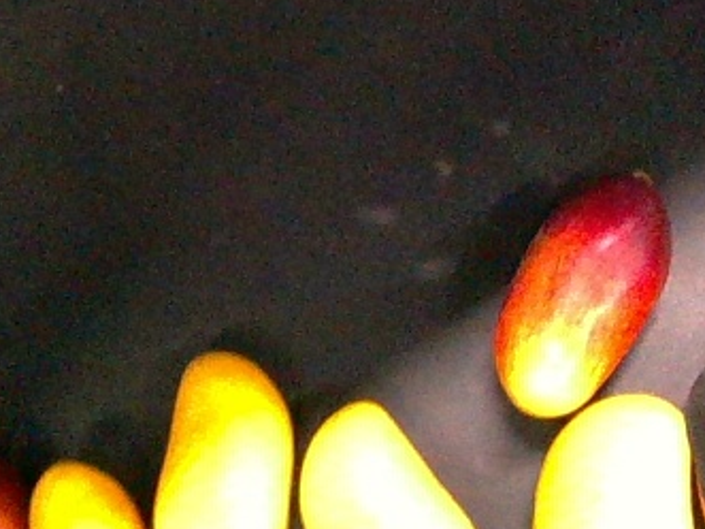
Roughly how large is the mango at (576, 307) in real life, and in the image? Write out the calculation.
Physical size ≈ 12.4 cm
Edge pixels: (524, 412), (642, 175)
Apparent size = √((642 - 524)² + (412 - 175)²) = 265 px
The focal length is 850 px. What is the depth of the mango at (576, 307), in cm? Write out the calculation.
Depth = focal length × physical size / apparent size = 850 × 12.4 / 265 = 39.8 cm
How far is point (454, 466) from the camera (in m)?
0.40
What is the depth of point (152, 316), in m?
0.47
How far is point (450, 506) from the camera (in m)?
0.36
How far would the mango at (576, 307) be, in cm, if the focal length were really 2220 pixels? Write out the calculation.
Depth = focal length × physical size / apparent size = 2220 × 12.4 / 265 = 103.9 cm
